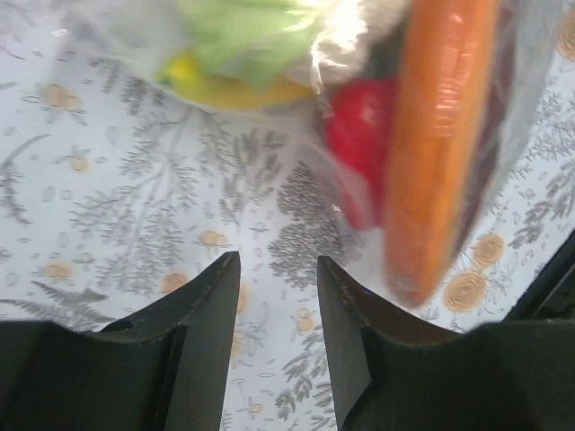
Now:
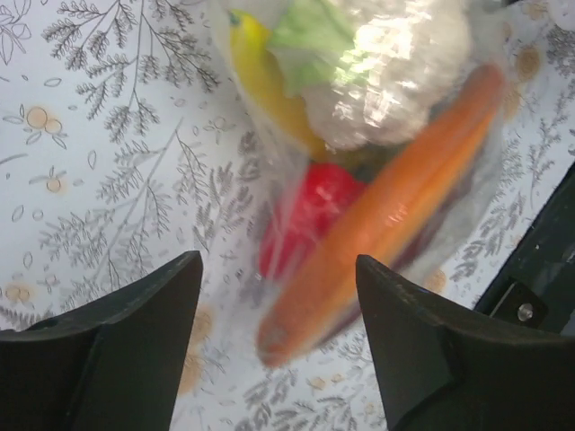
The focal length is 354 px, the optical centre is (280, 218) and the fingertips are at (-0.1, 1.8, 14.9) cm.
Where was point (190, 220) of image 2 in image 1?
[216, 193]
